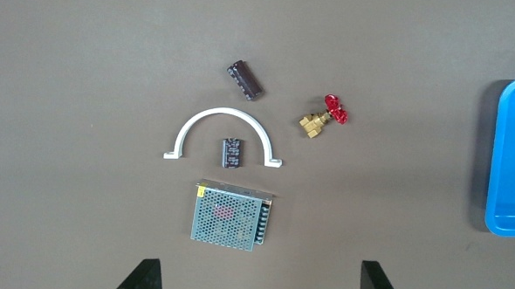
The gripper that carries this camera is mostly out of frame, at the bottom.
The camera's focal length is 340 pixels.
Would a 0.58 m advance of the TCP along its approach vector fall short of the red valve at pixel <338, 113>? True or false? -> False.
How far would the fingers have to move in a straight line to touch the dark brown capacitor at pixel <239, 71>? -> Around 0.425 m.
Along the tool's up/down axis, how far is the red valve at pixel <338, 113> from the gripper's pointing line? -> Up by 0.089 m.
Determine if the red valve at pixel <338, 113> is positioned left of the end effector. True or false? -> False.
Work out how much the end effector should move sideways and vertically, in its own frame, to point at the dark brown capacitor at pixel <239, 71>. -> Left by 0.058 m, up by 0.156 m.
